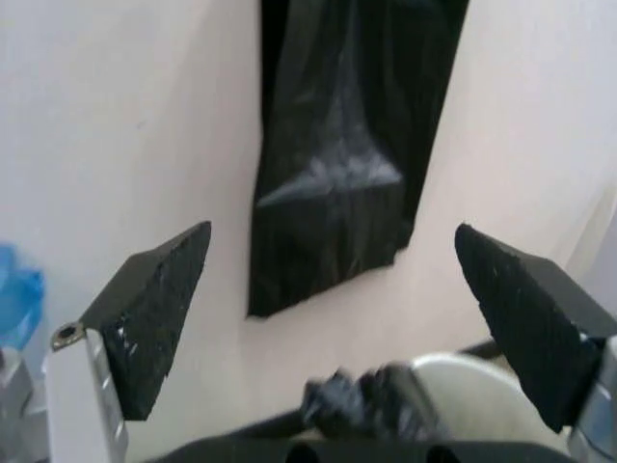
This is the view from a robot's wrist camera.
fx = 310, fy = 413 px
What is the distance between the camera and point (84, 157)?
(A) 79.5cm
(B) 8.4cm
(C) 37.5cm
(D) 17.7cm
C
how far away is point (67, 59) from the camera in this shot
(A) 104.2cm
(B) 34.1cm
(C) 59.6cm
B
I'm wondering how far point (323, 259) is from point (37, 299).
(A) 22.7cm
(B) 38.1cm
B
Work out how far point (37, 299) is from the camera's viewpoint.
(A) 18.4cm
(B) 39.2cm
B
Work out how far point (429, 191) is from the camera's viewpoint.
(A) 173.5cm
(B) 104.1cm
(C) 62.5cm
C
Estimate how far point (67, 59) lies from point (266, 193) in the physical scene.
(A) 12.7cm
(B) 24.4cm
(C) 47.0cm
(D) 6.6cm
B
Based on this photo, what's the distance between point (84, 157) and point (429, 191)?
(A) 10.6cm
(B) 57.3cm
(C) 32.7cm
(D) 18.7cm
B
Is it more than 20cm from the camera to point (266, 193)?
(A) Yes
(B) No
A
